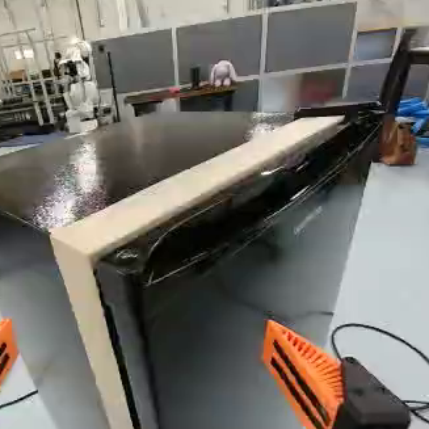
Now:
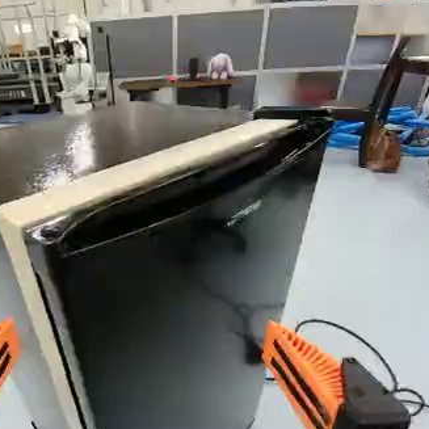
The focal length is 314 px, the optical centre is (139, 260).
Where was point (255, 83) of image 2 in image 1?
[258, 87]
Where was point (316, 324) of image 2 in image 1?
[354, 328]
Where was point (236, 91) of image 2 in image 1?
[240, 96]
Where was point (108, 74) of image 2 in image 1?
[111, 90]
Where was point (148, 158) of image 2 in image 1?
[201, 167]
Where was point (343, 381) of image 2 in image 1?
on the gripper
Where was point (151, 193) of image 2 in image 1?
[220, 205]
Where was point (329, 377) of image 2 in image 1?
on the gripper
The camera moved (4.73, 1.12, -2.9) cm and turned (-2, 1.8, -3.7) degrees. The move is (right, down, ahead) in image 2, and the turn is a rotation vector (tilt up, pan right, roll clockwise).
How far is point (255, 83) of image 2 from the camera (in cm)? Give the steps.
Match in image 1: (258, 87)
Lens distortion: small
Corrected for the turn = (258, 87) rotated by (2, -1.8, 3.7) degrees = (260, 82)
Disparity in x = 260 - 255 = 5 px, too small to triangulate
Depth ~ 322.1 cm
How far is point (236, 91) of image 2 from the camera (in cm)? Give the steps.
Match in image 1: (240, 96)
Lens distortion: small
Corrected for the turn = (240, 96) rotated by (2, -1.8, 3.7) degrees = (242, 90)
Disparity in x = 242 - 236 = 6 px, too small to triangulate
Depth ~ 326.9 cm
